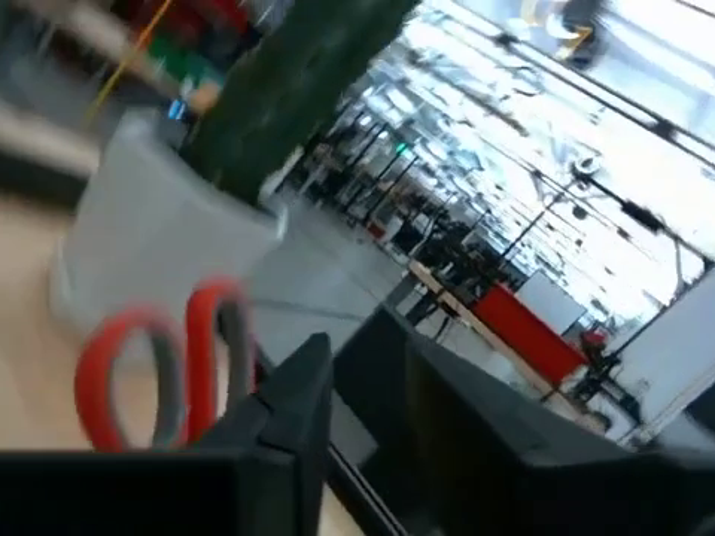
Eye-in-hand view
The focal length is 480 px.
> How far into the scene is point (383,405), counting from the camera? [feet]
7.9 ft
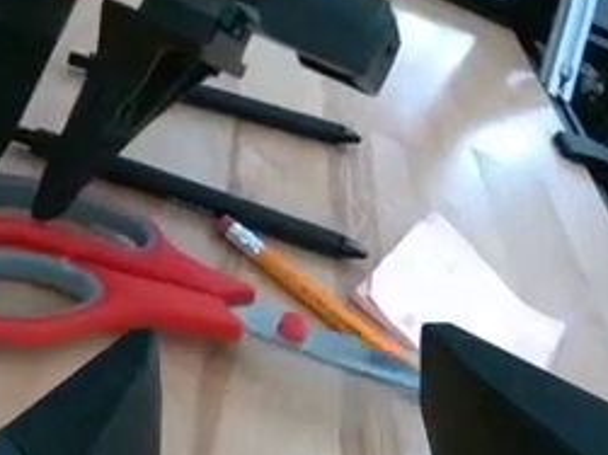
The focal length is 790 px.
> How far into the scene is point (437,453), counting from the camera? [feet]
0.3 ft
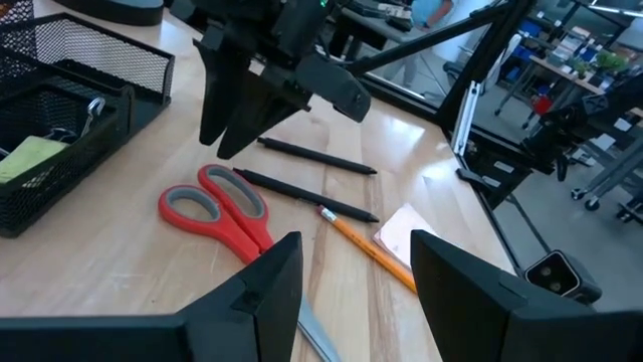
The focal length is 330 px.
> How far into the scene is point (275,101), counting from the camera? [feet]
0.8 ft
